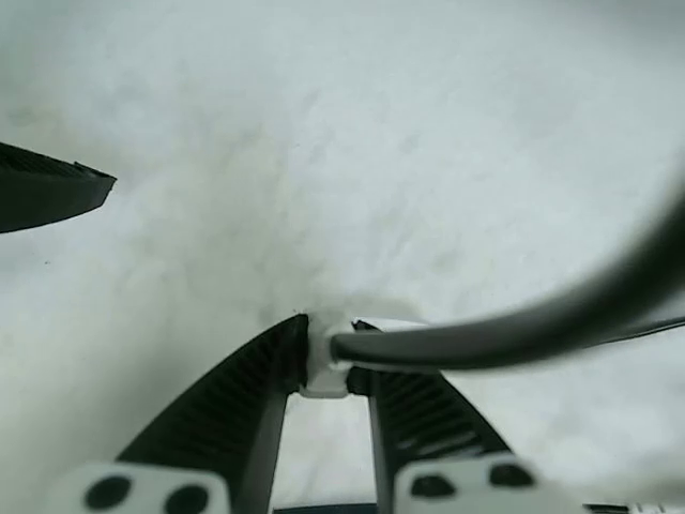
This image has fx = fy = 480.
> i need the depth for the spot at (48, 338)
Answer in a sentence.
The camera sees the spot at (48, 338) at a depth of 194 mm.
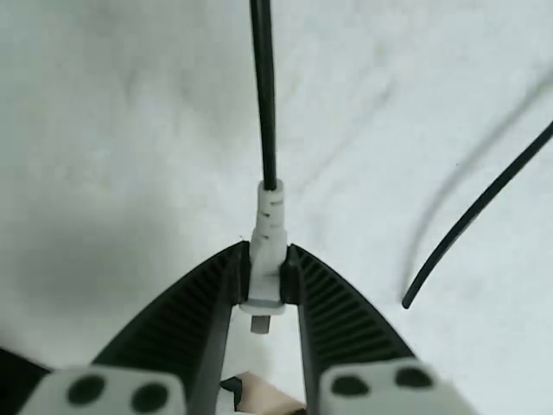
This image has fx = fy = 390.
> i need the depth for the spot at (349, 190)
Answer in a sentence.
The camera sees the spot at (349, 190) at a depth of 184 mm.
